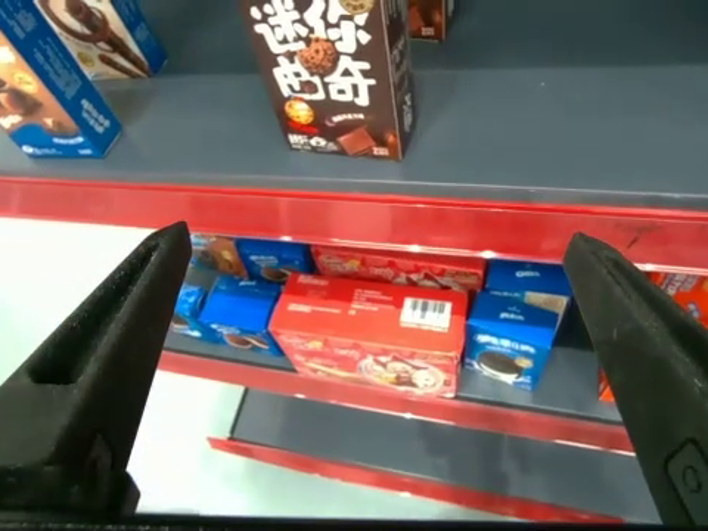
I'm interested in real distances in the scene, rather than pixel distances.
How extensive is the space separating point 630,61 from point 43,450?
42.3 cm

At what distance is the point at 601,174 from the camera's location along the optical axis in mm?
304

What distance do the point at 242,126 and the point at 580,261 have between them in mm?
335

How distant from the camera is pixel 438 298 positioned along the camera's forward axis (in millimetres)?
597

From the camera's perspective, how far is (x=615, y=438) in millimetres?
633

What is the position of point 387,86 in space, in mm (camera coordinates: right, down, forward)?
(20, -111, 299)

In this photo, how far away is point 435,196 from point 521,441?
33.83 inches

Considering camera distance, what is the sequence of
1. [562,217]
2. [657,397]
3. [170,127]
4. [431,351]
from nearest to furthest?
[657,397]
[562,217]
[170,127]
[431,351]

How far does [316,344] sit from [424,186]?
339 millimetres

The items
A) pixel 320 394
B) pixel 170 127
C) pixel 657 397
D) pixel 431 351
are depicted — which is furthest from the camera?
pixel 320 394

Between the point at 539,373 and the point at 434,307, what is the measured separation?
0.164 m

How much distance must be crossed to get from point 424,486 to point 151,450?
28.21 inches

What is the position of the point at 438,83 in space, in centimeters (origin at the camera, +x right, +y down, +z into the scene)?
(6.7, -14.5, 38.6)

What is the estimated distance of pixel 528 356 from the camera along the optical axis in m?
0.594

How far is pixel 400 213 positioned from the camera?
334mm

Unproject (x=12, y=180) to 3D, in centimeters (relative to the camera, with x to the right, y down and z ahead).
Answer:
(-30.5, -7.6, 41.8)

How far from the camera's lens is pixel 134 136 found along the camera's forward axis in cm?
41.7

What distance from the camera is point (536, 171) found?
1.035ft

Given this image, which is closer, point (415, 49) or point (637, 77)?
point (637, 77)

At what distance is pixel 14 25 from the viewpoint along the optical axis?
321 mm

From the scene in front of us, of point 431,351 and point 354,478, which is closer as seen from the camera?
point 431,351

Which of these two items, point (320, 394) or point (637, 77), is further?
point (320, 394)

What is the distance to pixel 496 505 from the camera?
3.296 ft
